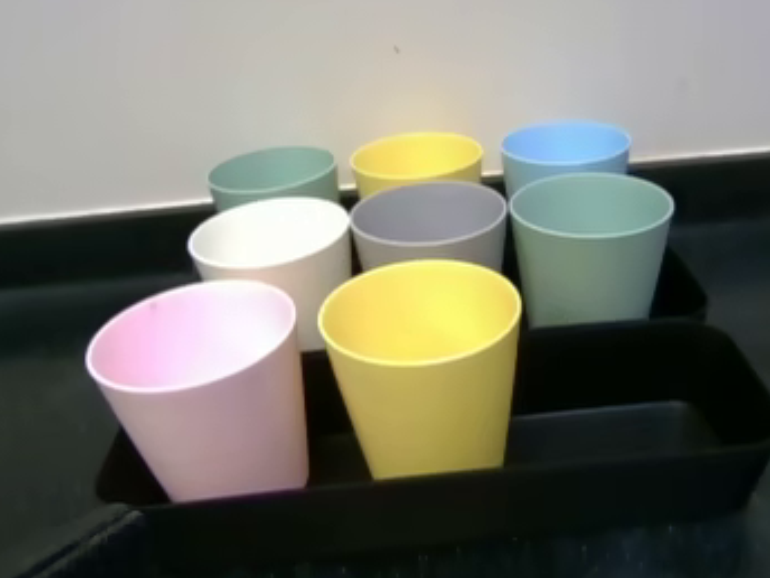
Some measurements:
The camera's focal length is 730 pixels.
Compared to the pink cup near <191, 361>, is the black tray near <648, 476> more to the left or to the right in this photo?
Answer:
right
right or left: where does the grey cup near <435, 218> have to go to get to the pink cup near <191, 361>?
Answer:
left
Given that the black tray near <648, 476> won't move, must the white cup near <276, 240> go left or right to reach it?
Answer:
right
